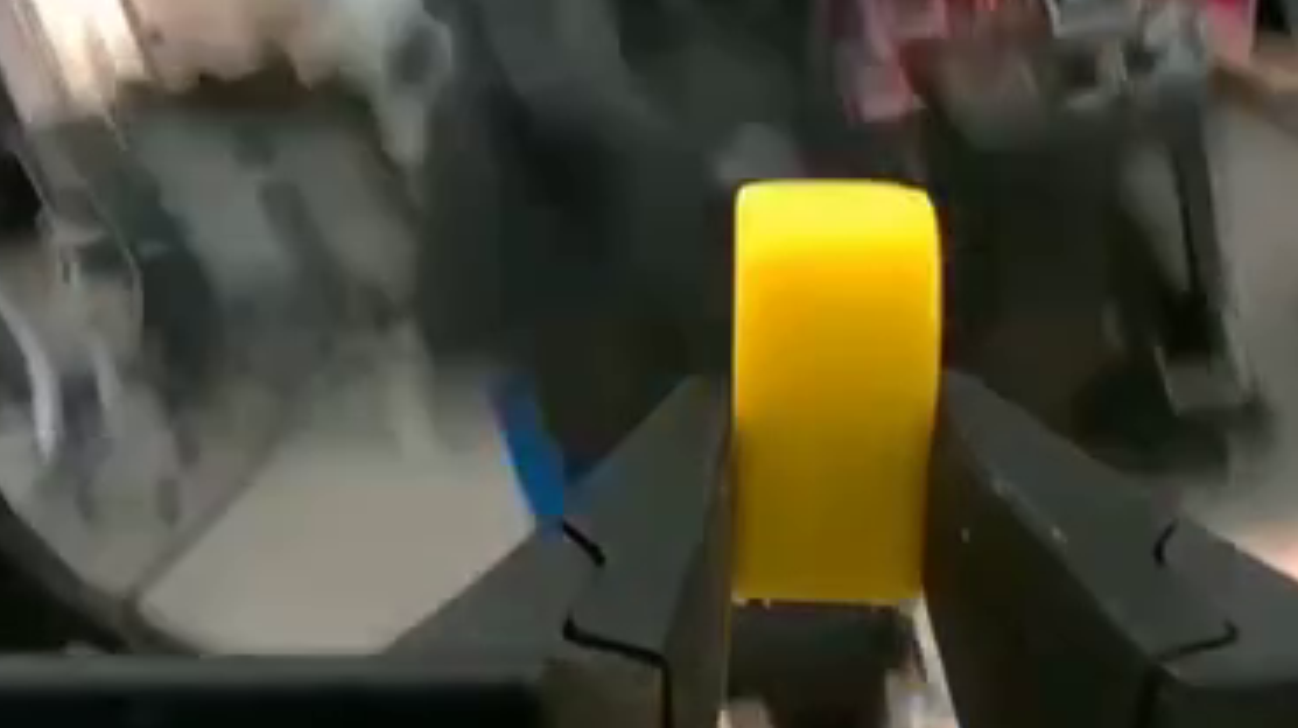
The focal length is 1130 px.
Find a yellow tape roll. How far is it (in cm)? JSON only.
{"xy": [837, 271], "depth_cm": 9.9}
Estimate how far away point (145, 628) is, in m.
0.511
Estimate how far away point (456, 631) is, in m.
0.060
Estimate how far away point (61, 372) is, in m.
3.243
